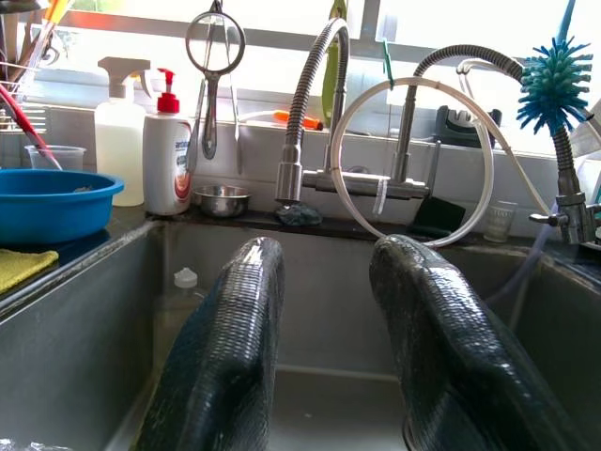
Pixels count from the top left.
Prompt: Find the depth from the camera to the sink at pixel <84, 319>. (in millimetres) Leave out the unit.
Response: 344

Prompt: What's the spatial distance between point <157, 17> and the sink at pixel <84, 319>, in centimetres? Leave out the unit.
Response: 44.4

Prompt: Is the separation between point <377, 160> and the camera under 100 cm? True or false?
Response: true

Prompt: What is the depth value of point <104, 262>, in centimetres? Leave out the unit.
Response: 37.3

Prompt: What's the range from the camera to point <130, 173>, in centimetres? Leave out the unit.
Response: 52.7

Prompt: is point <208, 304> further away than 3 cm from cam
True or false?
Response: true

